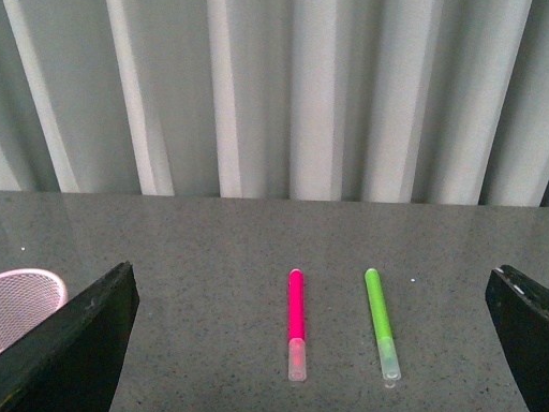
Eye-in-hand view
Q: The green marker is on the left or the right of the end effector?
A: right
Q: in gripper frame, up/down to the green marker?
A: down: 26.5 cm
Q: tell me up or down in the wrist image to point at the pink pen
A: down
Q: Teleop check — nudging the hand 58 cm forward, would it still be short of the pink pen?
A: nope
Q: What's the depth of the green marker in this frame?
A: 43.2 cm
